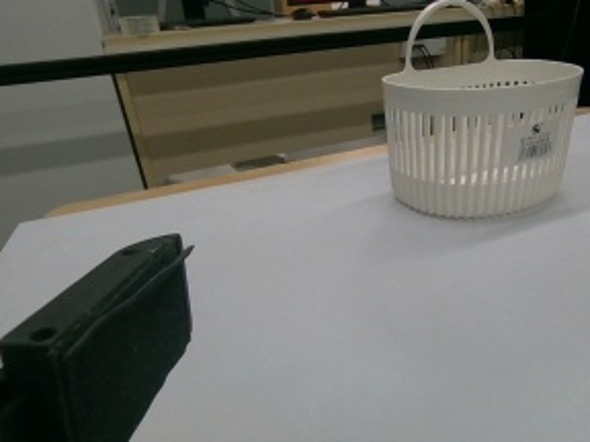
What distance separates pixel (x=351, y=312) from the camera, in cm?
Approximately 25.2 cm.
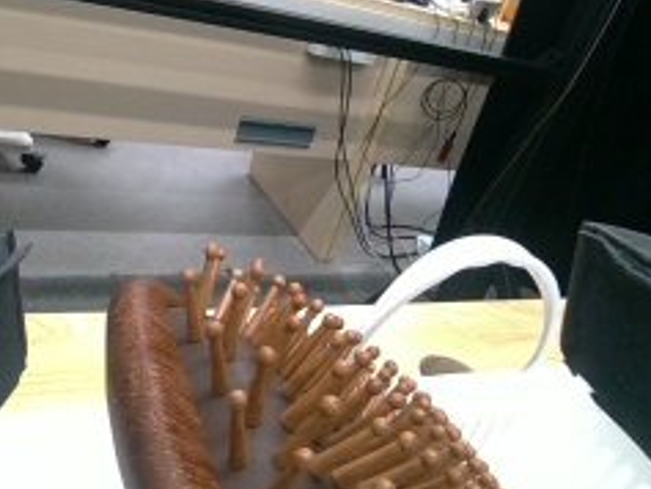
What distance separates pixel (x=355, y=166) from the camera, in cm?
Approximately 162.5 cm.
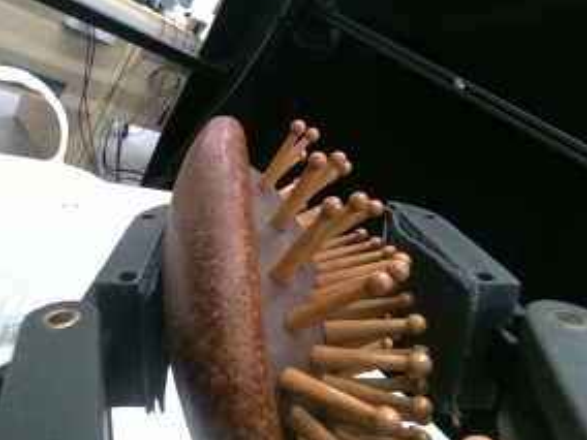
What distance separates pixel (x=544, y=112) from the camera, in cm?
Approximately 112.4 cm.
